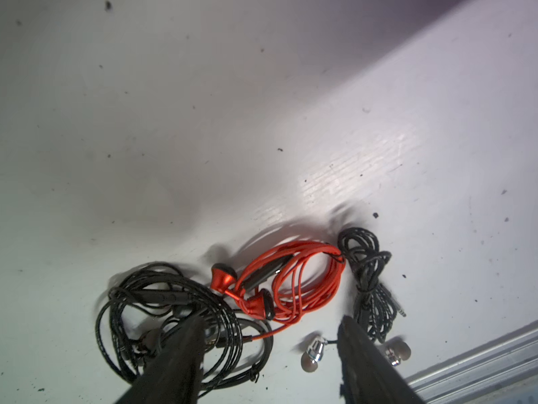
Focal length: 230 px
How far apart sideways are the gripper tips and the black coil @ (117, 291), and in what direction (inches)? Round it. Reply in plain English. -> Estimate: 3 inches left.
